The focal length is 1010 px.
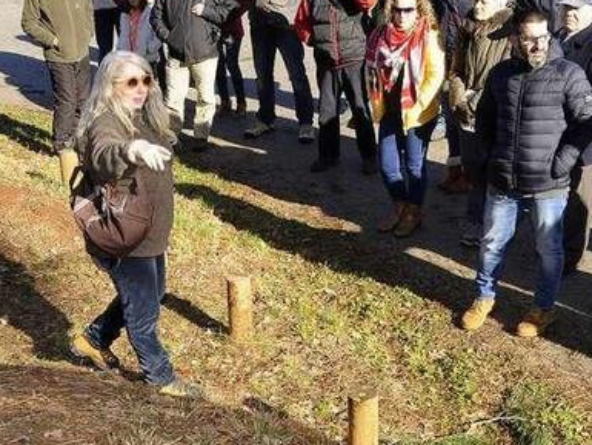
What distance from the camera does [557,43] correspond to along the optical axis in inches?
219

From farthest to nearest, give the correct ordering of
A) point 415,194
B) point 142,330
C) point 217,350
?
point 415,194 > point 217,350 > point 142,330

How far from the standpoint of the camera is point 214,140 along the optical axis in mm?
9240

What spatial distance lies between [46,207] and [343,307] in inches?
104

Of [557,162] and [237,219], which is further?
[237,219]

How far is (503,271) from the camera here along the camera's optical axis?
6.47 meters

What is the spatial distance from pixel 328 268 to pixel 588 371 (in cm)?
197

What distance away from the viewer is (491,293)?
5721mm

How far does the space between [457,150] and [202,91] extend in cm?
220

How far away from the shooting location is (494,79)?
536 cm

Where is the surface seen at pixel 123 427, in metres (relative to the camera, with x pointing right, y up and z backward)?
(-0.65, -0.77, -3.80)

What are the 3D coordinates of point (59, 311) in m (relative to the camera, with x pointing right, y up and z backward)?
(-1.44, -0.54, -6.15)

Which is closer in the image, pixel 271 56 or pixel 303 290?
pixel 303 290

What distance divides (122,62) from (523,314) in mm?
2868

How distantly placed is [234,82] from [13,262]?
3500 millimetres

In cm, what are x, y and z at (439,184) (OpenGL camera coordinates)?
(113, 30, -798)

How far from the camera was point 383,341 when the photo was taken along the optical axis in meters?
5.74

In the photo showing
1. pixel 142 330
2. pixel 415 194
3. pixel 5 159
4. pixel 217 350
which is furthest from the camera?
pixel 5 159

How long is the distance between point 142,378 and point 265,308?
1.21 metres

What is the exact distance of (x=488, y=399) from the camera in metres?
5.09

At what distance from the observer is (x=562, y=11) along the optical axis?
5.88m

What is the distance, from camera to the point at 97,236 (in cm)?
435

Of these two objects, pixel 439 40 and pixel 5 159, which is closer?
pixel 439 40
